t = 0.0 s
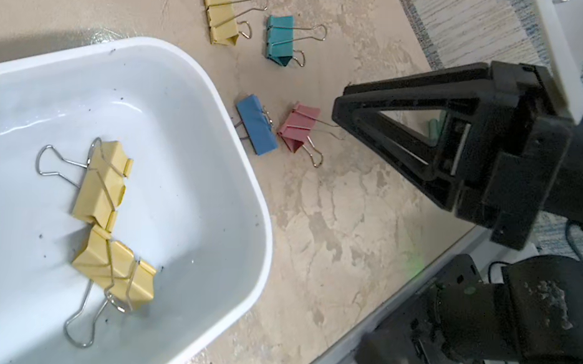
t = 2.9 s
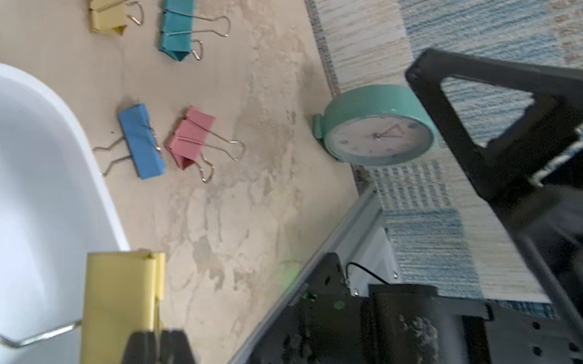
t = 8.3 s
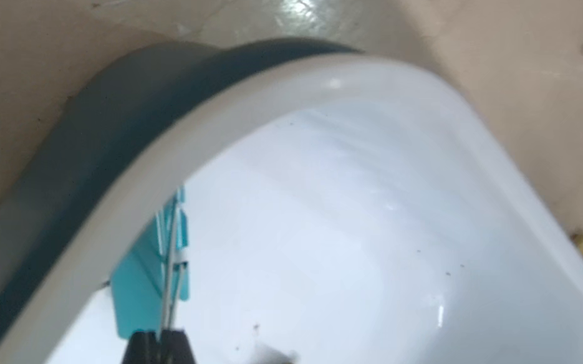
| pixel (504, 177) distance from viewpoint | 9.6 cm |
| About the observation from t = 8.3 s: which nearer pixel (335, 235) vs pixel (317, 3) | pixel (317, 3) |
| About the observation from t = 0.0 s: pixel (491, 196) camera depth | 25.5 cm |
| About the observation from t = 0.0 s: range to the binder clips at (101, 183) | 24.9 cm |
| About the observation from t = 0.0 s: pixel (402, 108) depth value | 28.0 cm |
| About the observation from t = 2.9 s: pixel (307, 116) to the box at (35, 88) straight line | 43.5 cm |
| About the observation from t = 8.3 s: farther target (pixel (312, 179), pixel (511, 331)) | pixel (511, 331) |
